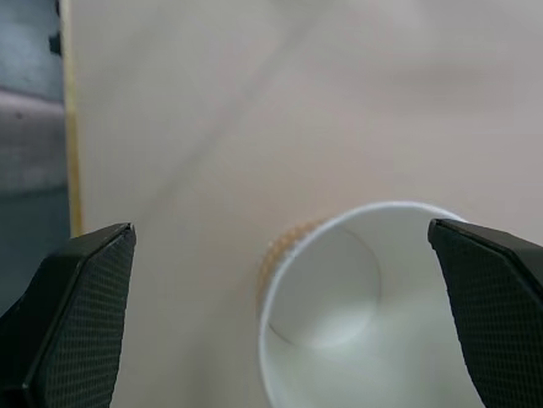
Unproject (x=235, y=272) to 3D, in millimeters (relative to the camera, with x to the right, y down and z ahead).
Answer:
(-16, 29, 210)

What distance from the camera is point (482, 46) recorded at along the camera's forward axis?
0.23m

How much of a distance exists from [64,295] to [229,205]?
0.14m

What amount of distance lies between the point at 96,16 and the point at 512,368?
192mm

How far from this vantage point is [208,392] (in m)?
0.20

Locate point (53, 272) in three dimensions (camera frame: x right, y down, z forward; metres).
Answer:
(-0.033, 0.010, 0.071)

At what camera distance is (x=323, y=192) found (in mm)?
217

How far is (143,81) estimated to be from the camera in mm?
201

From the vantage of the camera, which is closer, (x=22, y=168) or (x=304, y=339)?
(x=304, y=339)

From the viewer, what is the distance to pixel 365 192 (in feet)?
0.72

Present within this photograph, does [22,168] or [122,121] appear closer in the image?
[122,121]

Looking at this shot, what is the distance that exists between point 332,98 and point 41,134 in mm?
236

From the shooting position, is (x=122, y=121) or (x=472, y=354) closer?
(x=472, y=354)

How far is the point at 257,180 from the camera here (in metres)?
0.21

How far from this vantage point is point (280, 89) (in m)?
0.21

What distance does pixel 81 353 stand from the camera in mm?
69

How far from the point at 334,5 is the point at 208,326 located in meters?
0.15

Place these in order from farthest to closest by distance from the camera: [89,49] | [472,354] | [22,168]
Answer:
[22,168] → [89,49] → [472,354]

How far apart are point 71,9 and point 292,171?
0.12 meters

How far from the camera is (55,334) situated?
61 mm

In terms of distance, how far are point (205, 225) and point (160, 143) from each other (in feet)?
0.13

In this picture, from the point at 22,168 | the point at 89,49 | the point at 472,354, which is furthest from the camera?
the point at 22,168

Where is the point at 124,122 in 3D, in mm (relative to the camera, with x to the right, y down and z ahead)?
(-62, -35, 200)
